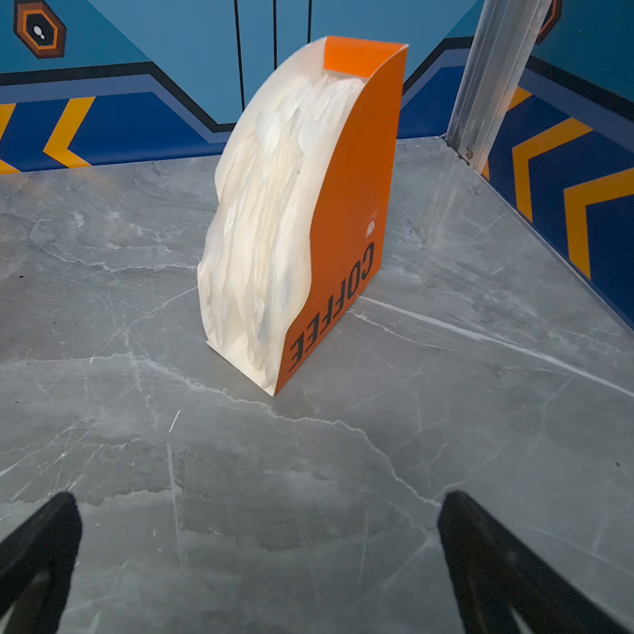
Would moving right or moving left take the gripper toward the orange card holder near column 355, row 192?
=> Right
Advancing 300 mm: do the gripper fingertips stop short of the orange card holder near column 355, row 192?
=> No
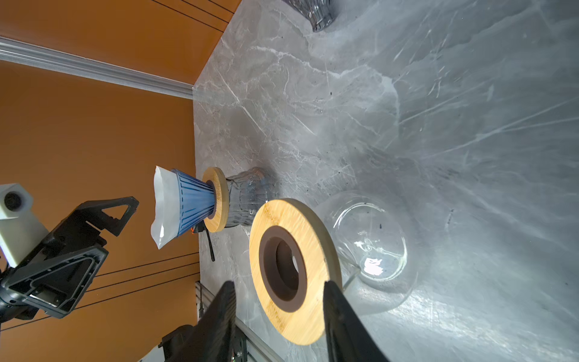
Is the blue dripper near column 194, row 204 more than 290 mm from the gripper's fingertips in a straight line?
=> No
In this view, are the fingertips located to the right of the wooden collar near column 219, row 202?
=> Yes
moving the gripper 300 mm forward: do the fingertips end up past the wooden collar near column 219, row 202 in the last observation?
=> Yes
